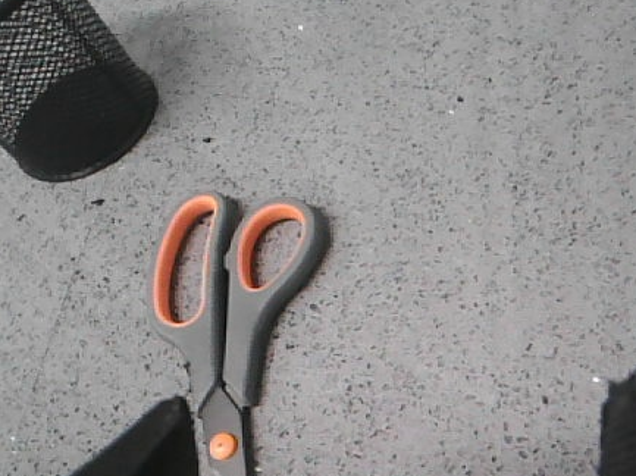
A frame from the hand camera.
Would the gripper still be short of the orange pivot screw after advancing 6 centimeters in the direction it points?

yep

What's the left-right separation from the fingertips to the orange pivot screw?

Measured left/right from the fingertips, the orange pivot screw sits 6.5 centimeters to the left.

